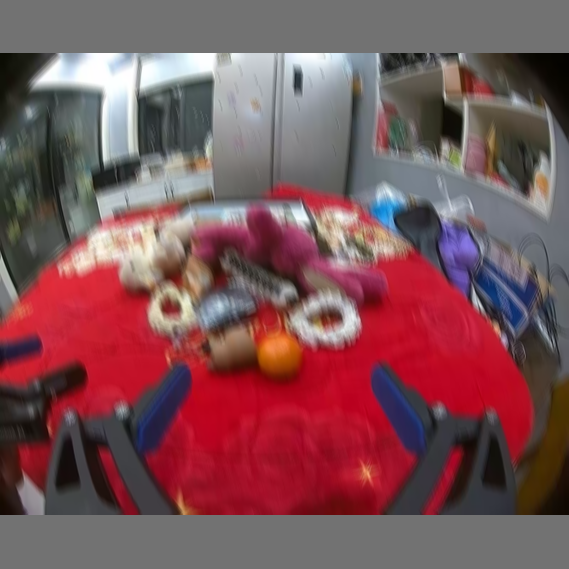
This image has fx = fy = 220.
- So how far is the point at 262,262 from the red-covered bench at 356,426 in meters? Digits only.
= 0.207
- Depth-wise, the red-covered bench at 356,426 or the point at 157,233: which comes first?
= red-covered bench at 356,426
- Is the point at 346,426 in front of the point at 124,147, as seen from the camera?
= Yes.
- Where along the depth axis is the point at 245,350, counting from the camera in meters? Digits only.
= 0.181
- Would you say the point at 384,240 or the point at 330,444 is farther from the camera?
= point at 384,240
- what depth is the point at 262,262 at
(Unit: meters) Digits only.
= 0.266
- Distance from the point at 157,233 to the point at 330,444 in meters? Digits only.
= 0.426
